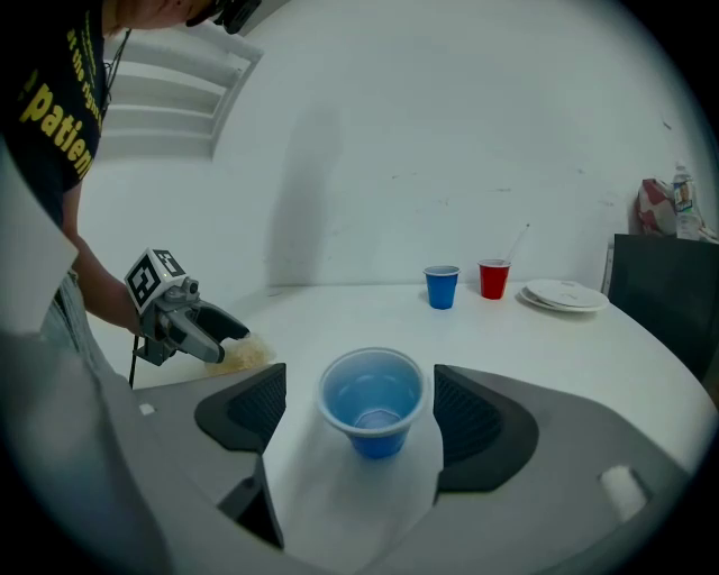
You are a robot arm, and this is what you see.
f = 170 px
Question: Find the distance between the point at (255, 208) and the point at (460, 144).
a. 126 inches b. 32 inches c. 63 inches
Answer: b. 32 inches

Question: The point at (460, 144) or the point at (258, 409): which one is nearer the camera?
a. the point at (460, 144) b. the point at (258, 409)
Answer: b. the point at (258, 409)

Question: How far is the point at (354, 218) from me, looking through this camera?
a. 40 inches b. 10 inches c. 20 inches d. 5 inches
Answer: c. 20 inches

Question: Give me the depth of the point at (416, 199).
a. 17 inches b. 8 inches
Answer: a. 17 inches

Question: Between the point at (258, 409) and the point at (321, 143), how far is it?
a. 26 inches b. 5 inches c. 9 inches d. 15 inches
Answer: a. 26 inches

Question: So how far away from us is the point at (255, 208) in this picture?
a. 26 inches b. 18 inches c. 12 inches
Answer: a. 26 inches

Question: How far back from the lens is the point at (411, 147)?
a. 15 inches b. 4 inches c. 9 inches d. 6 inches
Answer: a. 15 inches

